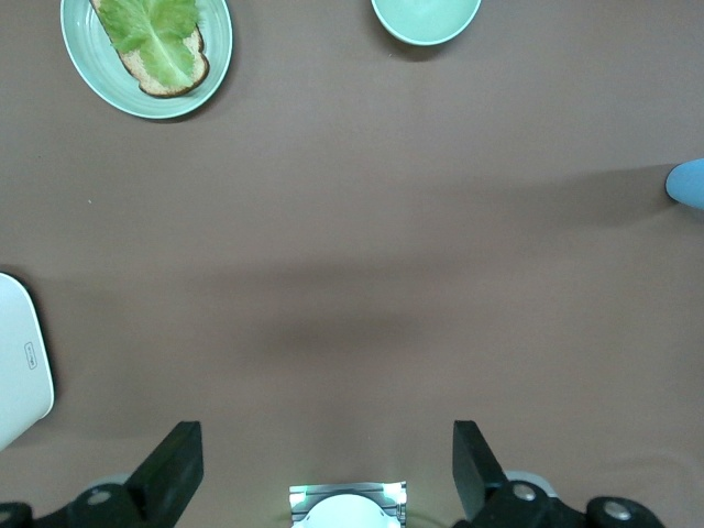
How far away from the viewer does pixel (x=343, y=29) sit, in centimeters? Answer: around 54.0 centimeters
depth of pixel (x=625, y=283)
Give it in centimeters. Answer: around 64.6 centimeters
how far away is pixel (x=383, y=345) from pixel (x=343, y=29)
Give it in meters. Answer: around 0.441 meters
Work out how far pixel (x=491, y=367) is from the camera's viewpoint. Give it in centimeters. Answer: around 66.8 centimeters
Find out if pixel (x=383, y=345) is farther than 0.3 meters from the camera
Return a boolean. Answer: true
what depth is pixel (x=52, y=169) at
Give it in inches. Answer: around 22.1 inches
